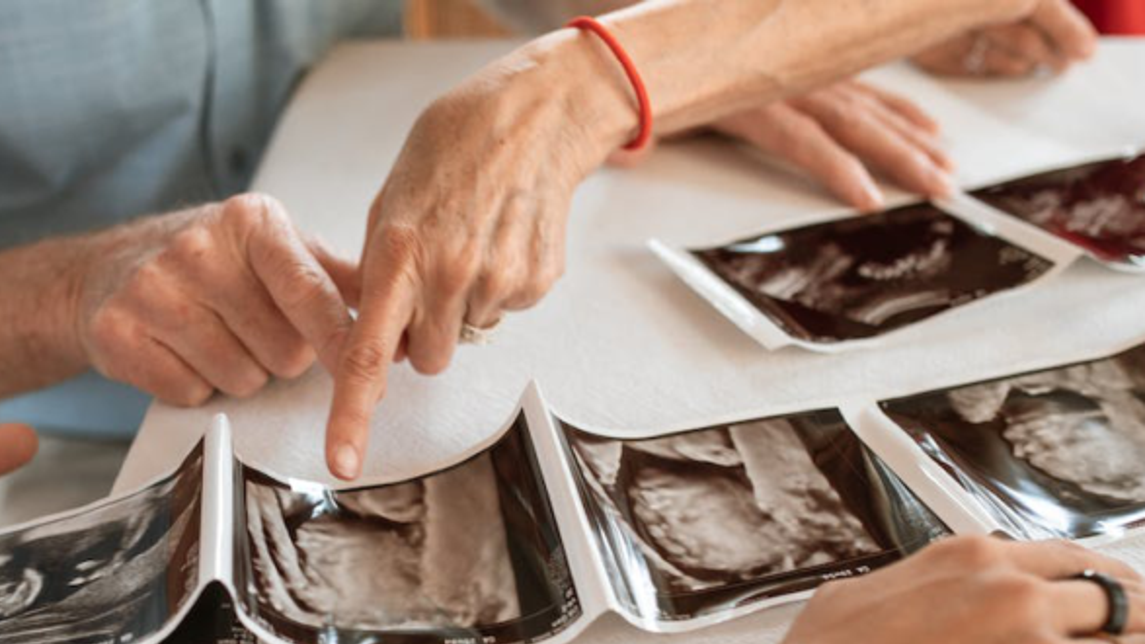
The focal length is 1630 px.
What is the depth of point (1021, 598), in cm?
39.7
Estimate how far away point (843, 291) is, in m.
0.550
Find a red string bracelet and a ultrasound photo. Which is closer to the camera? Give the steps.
Red string bracelet: at (631, 77), depth ~ 55.7 cm
Ultrasound photo: at (742, 512), depth ~ 46.1 cm
Depths: 46.1 < 55.7
Answer: ultrasound photo
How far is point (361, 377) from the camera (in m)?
0.487
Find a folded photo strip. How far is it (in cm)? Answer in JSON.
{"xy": [393, 561], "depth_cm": 45.8}
